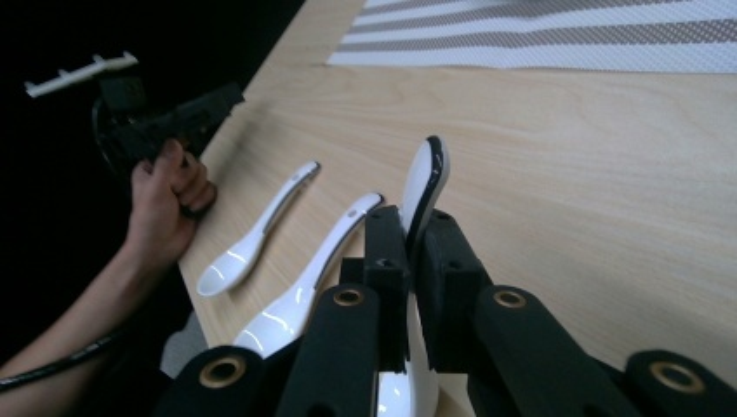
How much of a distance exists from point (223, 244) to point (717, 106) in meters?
0.348

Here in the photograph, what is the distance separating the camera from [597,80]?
0.174 meters

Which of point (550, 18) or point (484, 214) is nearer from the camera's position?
point (484, 214)

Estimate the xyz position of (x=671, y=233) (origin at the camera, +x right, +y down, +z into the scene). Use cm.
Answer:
(10.5, 0.8, 12.9)

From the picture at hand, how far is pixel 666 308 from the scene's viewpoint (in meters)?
0.121

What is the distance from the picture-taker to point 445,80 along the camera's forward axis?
0.811 ft

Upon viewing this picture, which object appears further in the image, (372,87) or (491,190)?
(372,87)

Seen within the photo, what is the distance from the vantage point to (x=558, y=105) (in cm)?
18.2

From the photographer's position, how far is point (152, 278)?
1.275ft

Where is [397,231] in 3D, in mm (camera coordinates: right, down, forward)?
(8, 6, 96)

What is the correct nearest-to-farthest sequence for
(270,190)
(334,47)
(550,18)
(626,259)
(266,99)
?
(626,259) < (550,18) < (270,190) < (334,47) < (266,99)

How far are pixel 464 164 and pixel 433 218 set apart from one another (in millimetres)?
111

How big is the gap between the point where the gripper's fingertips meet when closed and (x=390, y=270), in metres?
0.035

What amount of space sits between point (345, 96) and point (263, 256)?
0.153 metres

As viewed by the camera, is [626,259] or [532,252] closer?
[626,259]

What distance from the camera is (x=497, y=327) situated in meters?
0.062

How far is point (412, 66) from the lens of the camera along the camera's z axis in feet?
0.918

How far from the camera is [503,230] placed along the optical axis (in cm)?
17.2

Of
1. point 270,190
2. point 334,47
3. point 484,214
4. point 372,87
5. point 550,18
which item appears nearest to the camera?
point 484,214

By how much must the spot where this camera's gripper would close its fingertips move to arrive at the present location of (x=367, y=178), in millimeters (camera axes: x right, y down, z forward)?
(-9, -30, 143)

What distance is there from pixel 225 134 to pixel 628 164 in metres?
0.469

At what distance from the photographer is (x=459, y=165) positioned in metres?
0.206

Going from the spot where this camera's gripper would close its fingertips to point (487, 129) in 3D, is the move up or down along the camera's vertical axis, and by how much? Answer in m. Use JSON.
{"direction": "up", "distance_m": 0.052}

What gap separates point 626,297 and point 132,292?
414 mm

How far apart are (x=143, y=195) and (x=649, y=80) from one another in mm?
394

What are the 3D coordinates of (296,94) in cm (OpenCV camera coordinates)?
(-7.5, -12.3, 40.4)

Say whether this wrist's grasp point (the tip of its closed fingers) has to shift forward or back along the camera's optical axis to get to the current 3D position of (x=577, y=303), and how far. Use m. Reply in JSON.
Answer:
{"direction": "forward", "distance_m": 0.026}
